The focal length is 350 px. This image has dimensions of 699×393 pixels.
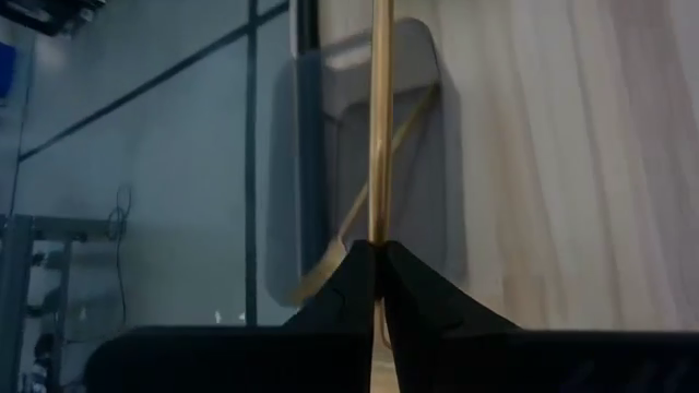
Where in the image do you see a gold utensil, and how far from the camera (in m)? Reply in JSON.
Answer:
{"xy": [380, 130], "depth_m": 0.104}

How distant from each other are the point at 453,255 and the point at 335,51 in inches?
9.16

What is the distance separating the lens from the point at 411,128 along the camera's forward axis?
29.6cm

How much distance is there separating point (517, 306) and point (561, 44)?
0.622 feet

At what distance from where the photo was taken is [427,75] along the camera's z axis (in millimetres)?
296

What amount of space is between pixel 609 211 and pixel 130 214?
2.543m

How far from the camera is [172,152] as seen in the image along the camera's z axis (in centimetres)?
206.5

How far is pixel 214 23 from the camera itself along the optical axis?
204.9cm

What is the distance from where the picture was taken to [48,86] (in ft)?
11.352

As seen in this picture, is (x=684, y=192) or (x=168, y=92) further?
(x=168, y=92)

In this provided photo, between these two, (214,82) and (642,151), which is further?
(214,82)

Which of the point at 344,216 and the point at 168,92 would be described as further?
the point at 168,92

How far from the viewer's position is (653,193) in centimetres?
21.3

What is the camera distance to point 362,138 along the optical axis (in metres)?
0.335

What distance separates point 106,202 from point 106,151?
39.9 centimetres

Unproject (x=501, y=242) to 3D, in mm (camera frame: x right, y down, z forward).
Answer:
(109, 31, 257)

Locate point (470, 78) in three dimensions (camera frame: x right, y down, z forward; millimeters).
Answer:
(96, -99, 286)

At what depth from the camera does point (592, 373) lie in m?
0.036
